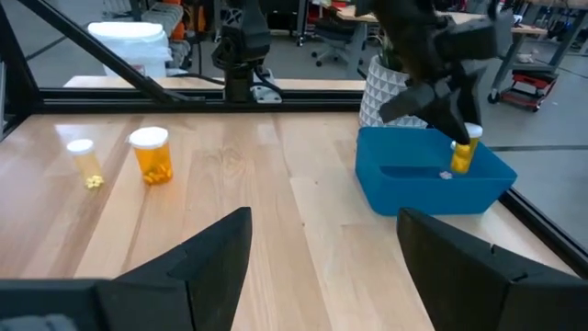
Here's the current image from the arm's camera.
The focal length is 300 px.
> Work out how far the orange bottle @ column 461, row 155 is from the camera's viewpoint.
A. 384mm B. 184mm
A. 384mm
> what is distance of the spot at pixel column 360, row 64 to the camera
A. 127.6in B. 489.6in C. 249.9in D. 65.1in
A. 127.6in
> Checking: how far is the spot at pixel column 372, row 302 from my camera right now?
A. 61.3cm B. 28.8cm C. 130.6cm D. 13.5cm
B. 28.8cm
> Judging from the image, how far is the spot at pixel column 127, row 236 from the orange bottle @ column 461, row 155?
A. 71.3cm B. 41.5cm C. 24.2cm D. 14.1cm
B. 41.5cm
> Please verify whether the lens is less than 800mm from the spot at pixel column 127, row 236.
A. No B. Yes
B. Yes
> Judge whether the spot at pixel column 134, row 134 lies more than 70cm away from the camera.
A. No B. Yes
A. No
